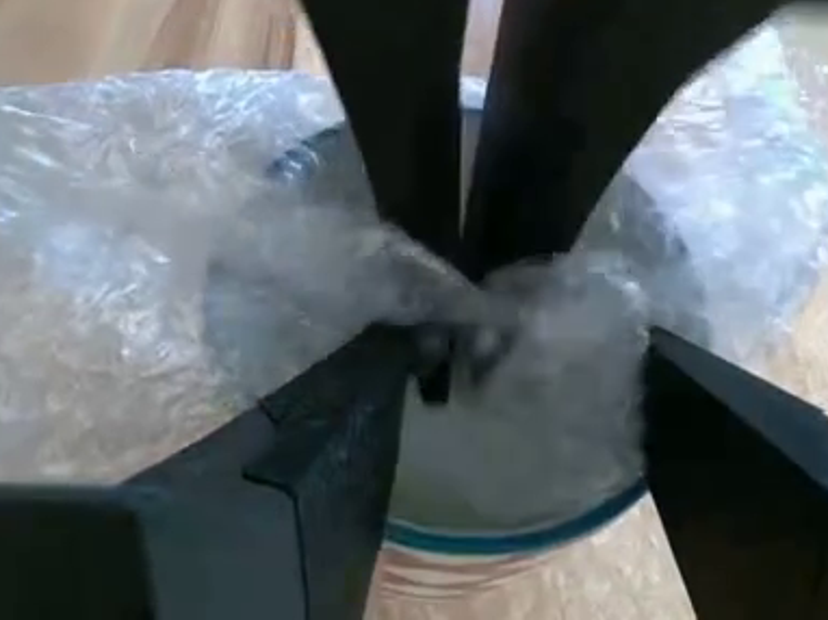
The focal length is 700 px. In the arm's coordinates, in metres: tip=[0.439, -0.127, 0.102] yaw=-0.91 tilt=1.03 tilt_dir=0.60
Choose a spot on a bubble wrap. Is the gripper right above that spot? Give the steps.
Bubble wrap: at (454, 308)
Spot straight below the gripper: (519, 357)
Error right in the picture ≈ -0.011 m
Error up in the picture ≈ 0.002 m
Picture right, in the arm's axes = (cos(yaw), sin(yaw)) = (cos(-0.91), sin(-0.91)) = (0.614, -0.790)
Picture up, in the arm's axes = (-sin(yaw), cos(yaw)) = (0.790, 0.614)
Move = error right × picture right + error up × picture up = -0.011 × (0.614, -0.790) + 0.002 × (0.790, 0.614) = (-0.005, 0.010) m
Target = tip + move = (0.439, -0.127) + (-0.005, 0.010) = (0.434, -0.117) m
Distance to move = √((-0.005)² + 0.010²) = 0.011 m
Lined up (within 0.02 m)? 0.011 < 0.02, so yes
